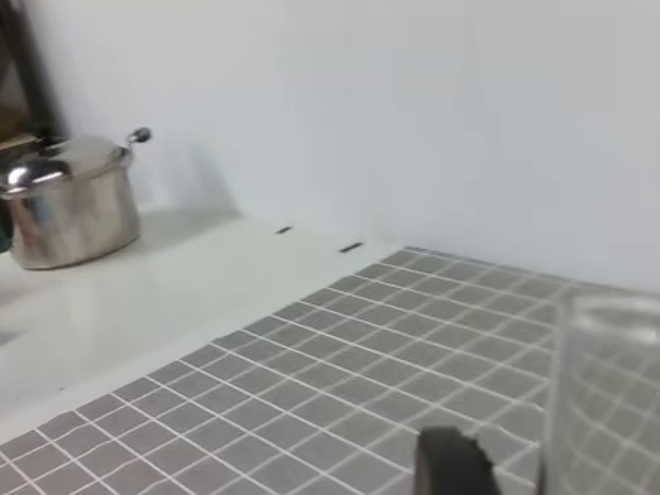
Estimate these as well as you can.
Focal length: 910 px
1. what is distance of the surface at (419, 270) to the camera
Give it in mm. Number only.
986
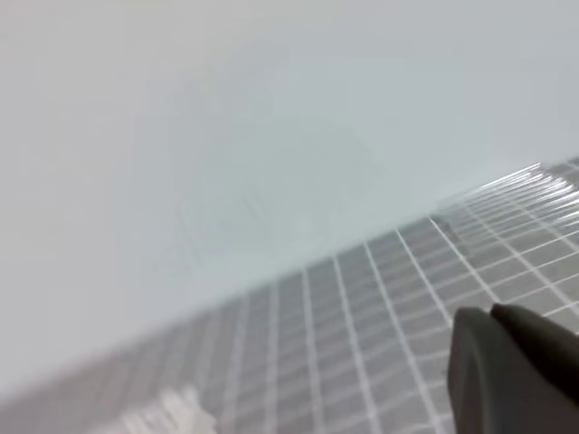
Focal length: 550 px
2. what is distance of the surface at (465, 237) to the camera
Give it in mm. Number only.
646
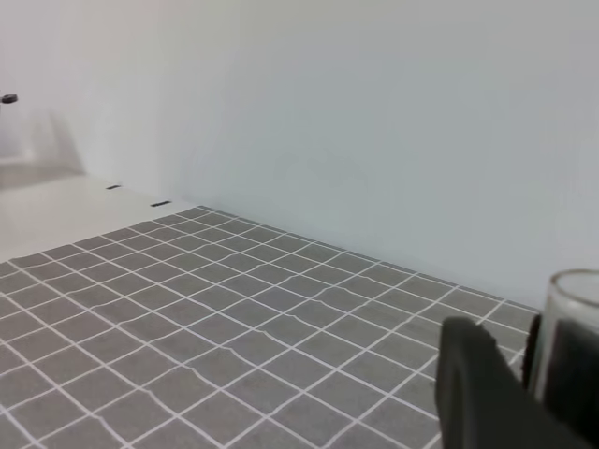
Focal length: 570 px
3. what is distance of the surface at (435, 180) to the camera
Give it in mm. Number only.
580
